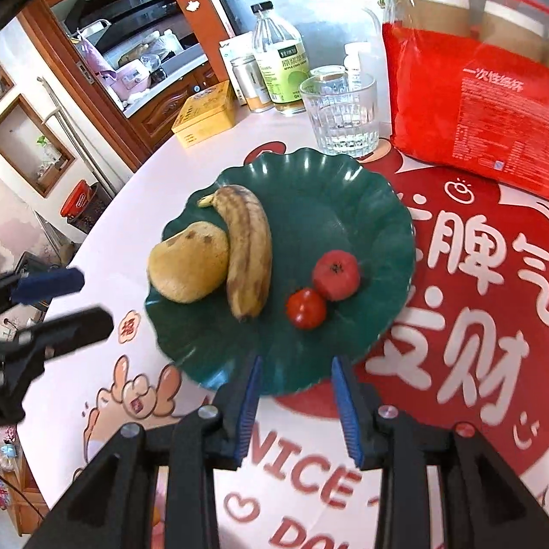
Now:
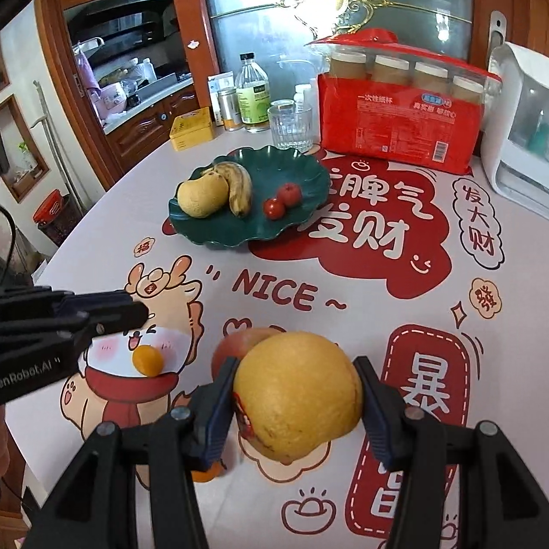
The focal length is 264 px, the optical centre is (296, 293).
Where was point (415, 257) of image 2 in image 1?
[522, 417]
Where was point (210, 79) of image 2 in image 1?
[223, 44]
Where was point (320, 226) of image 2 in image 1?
[389, 345]
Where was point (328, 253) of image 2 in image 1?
hidden
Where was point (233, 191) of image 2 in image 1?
[233, 269]
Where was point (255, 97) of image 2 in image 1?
[283, 65]
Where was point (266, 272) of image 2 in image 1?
[287, 434]
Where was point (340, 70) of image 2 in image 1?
[426, 15]
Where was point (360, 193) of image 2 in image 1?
[462, 262]
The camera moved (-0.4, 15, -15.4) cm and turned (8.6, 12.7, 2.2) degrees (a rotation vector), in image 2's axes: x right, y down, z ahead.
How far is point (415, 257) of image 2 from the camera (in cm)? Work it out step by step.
In image 1: (522, 417)
Lens distortion: too large to triangulate
Depth: about 29.7 cm
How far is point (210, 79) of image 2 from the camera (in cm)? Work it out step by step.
In image 1: (223, 44)
Lens distortion: too large to triangulate
Depth: about 48.9 cm
